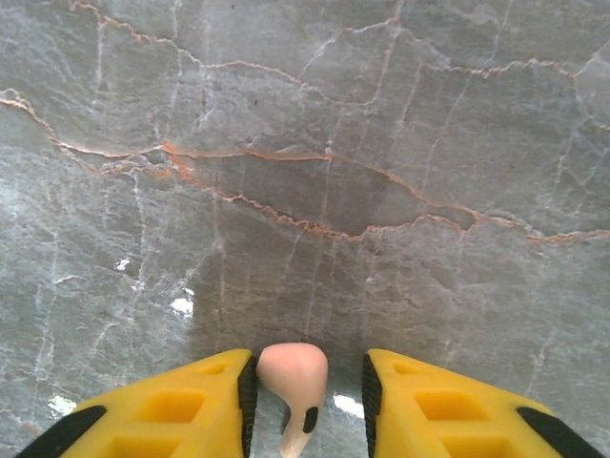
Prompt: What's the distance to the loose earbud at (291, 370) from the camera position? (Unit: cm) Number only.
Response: 8.1

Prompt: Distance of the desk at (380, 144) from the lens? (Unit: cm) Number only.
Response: 8.4

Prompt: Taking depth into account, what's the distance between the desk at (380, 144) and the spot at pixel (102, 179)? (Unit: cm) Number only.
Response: 6.5

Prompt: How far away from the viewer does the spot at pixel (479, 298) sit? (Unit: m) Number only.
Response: 0.089

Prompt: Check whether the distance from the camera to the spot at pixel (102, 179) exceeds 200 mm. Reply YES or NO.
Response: NO

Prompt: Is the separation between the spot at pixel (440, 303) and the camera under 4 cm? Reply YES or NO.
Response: NO

